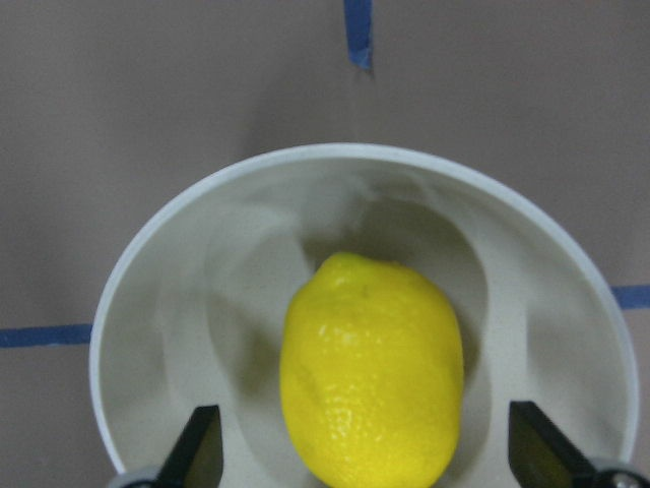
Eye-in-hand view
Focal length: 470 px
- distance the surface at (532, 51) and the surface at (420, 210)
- The straight-line distance between the surface at (532, 51) and the surface at (420, 210) is 6.7 cm.
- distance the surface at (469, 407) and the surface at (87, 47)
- The straight-line distance between the surface at (469, 407) and the surface at (87, 47) is 21.0 cm.
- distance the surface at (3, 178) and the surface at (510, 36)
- The straight-line distance between the surface at (3, 178) and the surface at (510, 36) is 21.5 cm.
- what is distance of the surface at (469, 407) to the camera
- In this image, the depth of the surface at (469, 407) is roughly 19.3 cm.
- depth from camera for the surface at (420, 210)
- From the lens, the surface at (420, 210) is about 18.0 cm away.
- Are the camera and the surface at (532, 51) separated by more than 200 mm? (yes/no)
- No.
